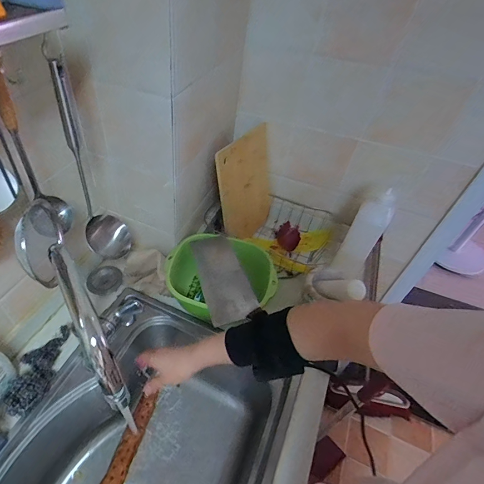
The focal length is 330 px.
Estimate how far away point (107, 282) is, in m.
0.77
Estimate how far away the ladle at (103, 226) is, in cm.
54.6
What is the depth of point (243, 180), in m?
0.82
